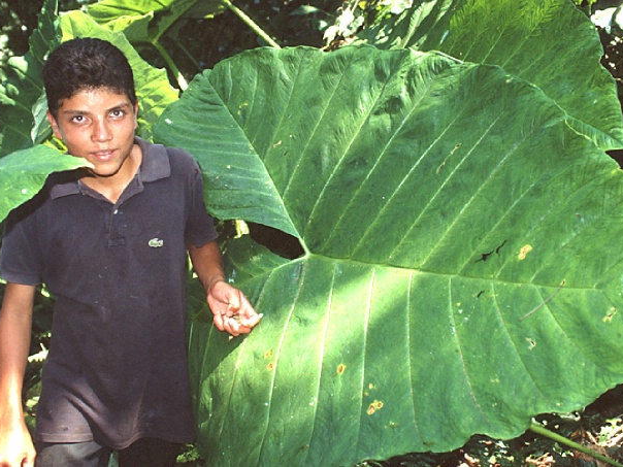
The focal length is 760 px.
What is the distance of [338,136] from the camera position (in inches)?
57.7

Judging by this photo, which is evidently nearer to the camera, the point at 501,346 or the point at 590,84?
the point at 501,346

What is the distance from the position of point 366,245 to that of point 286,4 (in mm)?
2060

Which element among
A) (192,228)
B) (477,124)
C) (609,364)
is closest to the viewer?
(609,364)

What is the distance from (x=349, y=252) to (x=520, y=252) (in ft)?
1.11

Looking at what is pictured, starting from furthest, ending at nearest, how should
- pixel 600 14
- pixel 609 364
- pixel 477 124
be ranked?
1. pixel 600 14
2. pixel 477 124
3. pixel 609 364

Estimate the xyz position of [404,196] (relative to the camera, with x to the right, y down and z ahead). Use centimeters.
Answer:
(17, -7, 136)

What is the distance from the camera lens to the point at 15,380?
1419mm

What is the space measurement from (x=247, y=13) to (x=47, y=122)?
59.7 inches

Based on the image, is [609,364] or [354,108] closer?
[609,364]

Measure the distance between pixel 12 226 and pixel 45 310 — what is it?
4.65 ft

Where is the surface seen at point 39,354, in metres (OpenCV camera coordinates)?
(-0.92, 0.41, 2.55)

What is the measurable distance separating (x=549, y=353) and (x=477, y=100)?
0.45m

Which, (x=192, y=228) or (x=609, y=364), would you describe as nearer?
(x=609, y=364)

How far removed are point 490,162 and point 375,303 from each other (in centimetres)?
30

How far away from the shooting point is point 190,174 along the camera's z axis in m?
1.55

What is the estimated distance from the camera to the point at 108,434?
1.51m

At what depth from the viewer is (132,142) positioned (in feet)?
4.79

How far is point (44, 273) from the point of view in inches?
58.4

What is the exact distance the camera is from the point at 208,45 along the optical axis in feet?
11.0

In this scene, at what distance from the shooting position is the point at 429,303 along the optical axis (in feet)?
4.10

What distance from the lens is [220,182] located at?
5.04 feet

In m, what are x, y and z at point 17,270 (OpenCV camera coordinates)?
(-0.56, 0.07, 1.43)
